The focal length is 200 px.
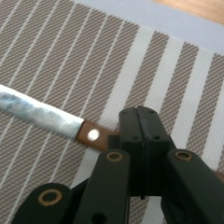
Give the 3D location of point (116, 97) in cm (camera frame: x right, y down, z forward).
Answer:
(0.3, -0.9, 13.2)

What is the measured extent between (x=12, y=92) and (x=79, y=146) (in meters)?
0.056

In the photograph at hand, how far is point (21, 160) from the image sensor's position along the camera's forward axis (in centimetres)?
12.1

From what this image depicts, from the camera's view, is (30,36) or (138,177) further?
(30,36)

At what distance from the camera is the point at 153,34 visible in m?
0.145

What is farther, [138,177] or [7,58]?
[7,58]

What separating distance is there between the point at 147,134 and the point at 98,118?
5.3 cm

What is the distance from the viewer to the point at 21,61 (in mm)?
137

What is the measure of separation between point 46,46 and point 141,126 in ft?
0.306

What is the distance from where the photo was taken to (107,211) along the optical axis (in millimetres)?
48

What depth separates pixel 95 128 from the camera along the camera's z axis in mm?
117

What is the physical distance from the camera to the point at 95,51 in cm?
14.0

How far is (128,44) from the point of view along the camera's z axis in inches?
5.60

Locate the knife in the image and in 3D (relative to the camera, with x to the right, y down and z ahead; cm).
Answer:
(27, 109), at (-5.3, -0.1, 12.8)

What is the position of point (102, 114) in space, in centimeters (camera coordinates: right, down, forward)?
(-0.6, 0.1, 12.9)

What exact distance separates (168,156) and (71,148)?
0.069m

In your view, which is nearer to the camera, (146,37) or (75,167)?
(75,167)

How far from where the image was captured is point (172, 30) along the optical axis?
0.146 meters
